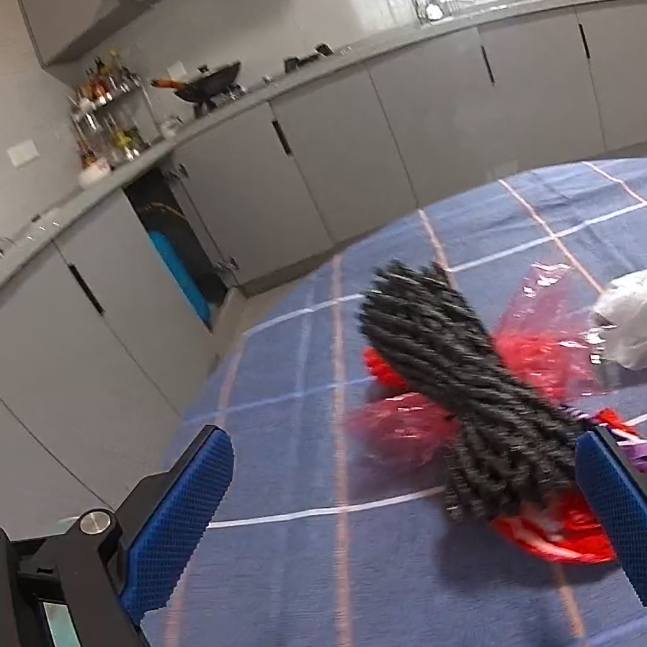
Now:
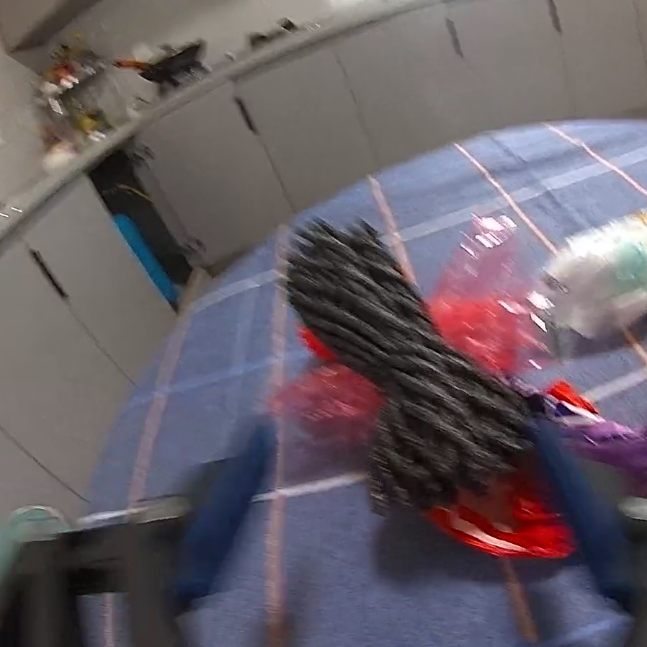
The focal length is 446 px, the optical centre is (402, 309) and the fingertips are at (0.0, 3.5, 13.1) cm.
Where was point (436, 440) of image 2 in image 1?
[510, 460]
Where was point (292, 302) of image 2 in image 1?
[366, 334]
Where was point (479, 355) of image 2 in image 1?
[538, 385]
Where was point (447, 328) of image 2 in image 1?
[511, 361]
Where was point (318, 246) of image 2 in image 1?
[393, 284]
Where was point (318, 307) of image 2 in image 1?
[394, 340]
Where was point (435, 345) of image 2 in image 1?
[504, 376]
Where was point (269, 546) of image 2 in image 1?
[336, 557]
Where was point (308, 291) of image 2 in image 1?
[384, 325]
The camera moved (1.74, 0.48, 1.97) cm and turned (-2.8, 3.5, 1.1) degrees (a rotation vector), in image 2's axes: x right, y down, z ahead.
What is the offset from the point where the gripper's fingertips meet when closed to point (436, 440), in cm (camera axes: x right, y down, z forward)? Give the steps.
Same point in image 1: (510, 460)
Lens distortion: too large to triangulate
Depth ≈ 11.8 cm
Right of the camera = (x - centre x) * depth / focal length = (436 - 402) * 11.8 / 446 = 0.9 cm
Down from the camera = (y - centre y) * depth / focal length = (440 - 309) * 11.8 / 446 = 3.5 cm
From the fingertips = (right, down, depth) - fingertips = (0.9, 3.5, 11.8) - (0.0, 3.5, 13.1) = (0.9, 0.0, -1.3) cm
Between the fingers? yes
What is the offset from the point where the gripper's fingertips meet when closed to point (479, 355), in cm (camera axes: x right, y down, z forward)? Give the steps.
Same point in image 1: (538, 385)
Lens distortion: too large to triangulate
Depth ≈ 16.3 cm
Right of the camera = (x - centre x) * depth / focal length = (479 - 402) * 16.3 / 446 = 2.8 cm
Down from the camera = (y - centre y) * depth / focal length = (355 - 309) * 16.3 / 446 = 1.7 cm
From the fingertips = (right, down, depth) - fingertips = (2.8, 1.7, 16.3) - (0.0, 3.5, 13.1) = (2.8, -1.8, 3.2) cm
Between the fingers? no
